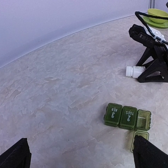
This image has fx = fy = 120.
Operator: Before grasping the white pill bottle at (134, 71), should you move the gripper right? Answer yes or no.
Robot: Yes
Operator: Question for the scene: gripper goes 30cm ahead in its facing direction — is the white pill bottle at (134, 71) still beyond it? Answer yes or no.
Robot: No
